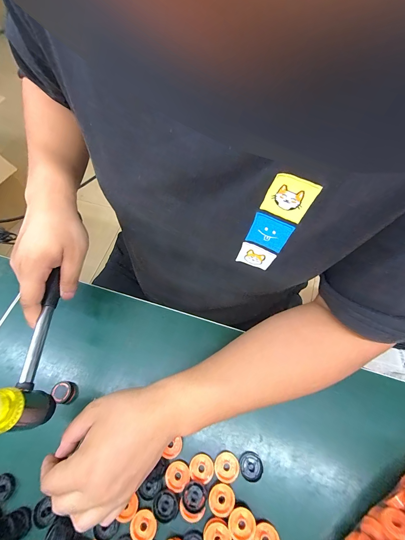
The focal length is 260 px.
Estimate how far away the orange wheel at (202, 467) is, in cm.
27.7
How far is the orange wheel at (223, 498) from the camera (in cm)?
26.0
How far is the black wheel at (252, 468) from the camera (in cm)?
27.7
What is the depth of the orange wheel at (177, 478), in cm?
27.5
